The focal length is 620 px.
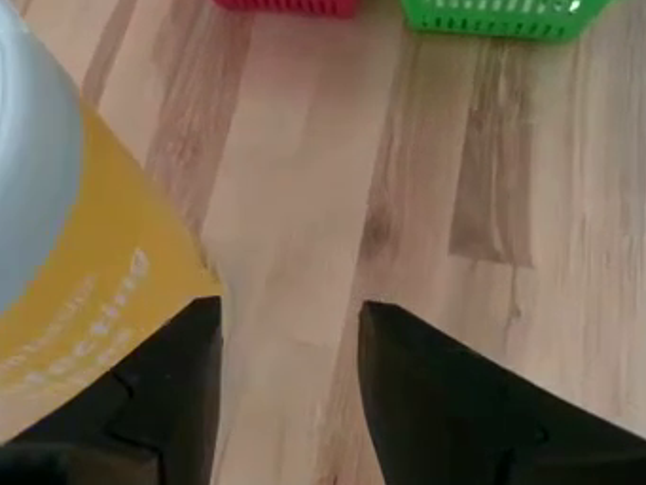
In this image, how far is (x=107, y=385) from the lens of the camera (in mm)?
69

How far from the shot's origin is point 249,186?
1.140 ft

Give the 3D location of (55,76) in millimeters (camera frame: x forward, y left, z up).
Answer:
(144, 66, 41)

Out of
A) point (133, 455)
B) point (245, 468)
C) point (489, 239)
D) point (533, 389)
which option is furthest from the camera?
point (489, 239)

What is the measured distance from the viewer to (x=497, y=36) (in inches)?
14.32

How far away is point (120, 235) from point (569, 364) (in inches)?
8.76

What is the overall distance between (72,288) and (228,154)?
0.207 metres

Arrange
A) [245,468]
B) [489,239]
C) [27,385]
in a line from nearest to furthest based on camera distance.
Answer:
[27,385] < [245,468] < [489,239]

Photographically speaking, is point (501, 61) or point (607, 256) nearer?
point (607, 256)

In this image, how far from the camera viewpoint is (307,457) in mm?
300

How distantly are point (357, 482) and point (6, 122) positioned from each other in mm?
234

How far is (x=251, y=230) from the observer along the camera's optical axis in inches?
13.34

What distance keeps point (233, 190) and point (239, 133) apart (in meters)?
0.037

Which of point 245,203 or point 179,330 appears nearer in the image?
point 179,330

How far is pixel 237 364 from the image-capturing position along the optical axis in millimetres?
316

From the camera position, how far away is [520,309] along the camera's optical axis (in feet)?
1.032

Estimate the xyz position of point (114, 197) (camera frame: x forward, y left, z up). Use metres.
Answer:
(0.171, 0.060, 0.013)

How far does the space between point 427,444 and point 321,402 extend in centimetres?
23.3

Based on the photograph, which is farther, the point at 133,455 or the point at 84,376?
the point at 84,376

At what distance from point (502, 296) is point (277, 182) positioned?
0.131m

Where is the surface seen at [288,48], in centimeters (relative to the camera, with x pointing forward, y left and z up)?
(37.4, 2.1, 11.9)

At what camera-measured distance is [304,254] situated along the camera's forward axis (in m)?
0.332

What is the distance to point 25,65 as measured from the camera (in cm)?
13.1
